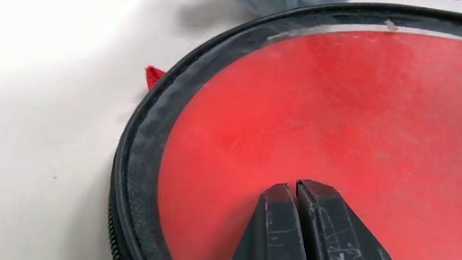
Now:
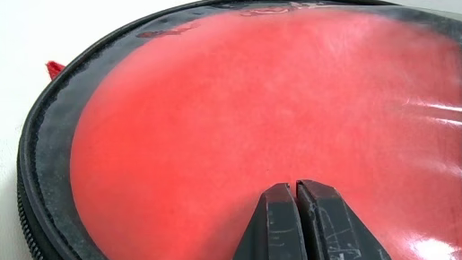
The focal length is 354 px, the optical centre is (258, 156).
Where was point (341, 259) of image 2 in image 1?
on the gripper
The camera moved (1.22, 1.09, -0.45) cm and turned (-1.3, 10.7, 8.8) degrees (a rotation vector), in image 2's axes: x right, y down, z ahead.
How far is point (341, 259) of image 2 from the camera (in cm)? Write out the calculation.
Same point in image 1: it moves with the camera, so can't triangulate
Depth ≈ 6.4 cm
